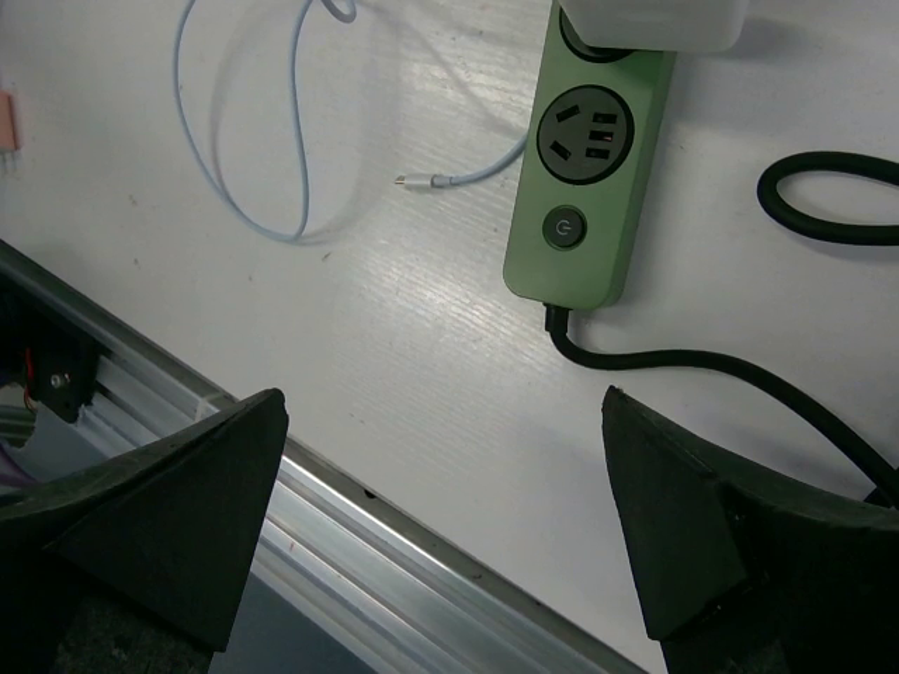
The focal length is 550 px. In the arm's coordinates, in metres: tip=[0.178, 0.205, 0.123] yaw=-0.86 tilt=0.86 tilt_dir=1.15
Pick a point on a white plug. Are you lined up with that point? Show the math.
White plug: pixel (653, 23)
Where the gripper would land if it went straight down: (556, 350)
Offset right in the picture ≈ 0.043 m
Offset up in the picture ≈ 0.110 m
Picture right, in the arm's axes = (cos(yaw), sin(yaw)) = (cos(-0.86), sin(-0.86)) = (0.652, -0.758)
Picture up, in the arm's axes = (-sin(yaw), cos(yaw)) = (0.758, 0.652)
Move = offset right × picture right + offset up × picture up = 0.043 × (0.652, -0.758) + 0.110 × (0.758, 0.652) = (0.111, 0.039) m
New position = tip + move = (0.178, 0.205) + (0.111, 0.039) = (0.289, 0.244) m
Distance to move = √(0.111² + 0.039²) = 0.118 m
Lined up (within 0.02 m)? 0.118 ≥ 0.02, so no
